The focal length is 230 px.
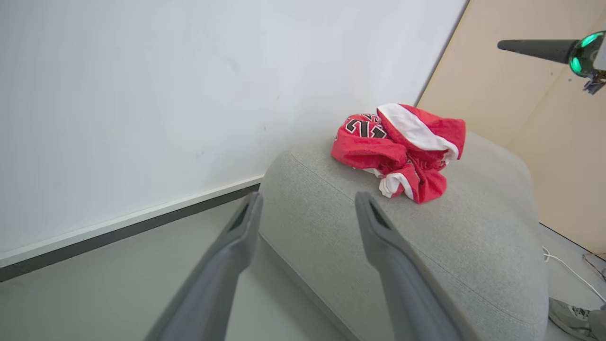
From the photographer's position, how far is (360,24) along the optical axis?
29.75 inches

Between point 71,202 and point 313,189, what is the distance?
487mm

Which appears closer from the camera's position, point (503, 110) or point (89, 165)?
point (89, 165)

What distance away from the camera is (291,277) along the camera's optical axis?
55.8 centimetres

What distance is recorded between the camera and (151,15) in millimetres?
378

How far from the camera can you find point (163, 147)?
1.714 feet

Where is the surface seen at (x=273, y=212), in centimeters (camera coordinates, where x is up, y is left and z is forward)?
(-6.9, 6.5, 50.6)

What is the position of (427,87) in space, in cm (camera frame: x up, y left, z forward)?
(63.2, -83.6, 153.7)

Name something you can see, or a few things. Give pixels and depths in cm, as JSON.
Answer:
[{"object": "clothing", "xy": [402, 151], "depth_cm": 39.9}, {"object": "seat", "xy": [450, 246], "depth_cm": 35.0}]

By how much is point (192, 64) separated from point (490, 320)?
66.8cm

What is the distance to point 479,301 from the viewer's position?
1.011 feet

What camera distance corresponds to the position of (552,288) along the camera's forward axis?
84.9 cm

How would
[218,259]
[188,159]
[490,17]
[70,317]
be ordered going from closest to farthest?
1. [218,259]
2. [70,317]
3. [188,159]
4. [490,17]

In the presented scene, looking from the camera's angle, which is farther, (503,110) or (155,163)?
(503,110)

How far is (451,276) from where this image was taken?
32.6cm

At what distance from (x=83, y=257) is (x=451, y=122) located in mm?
805

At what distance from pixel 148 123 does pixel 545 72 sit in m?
1.705

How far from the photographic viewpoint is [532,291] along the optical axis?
1.061 ft
